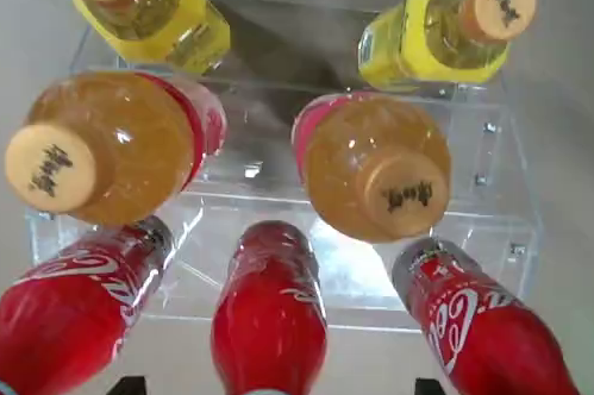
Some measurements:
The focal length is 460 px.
Toward the yellow bottle seen at (452, 27) in the image: is the red cola bottle seen at (500, 355) moved up or down?
Answer: Up
In the frame, is the red cola bottle seen at (500, 355) right or left of the jaws?
Answer: Right
Which sideways direction should the gripper take to line up with the orange bottle seen at (373, 161)?
Answer: Right
quick one: in the image, would the orange bottle seen at (373, 161) go down or up to get to the yellow bottle seen at (452, 27)?
Answer: Up
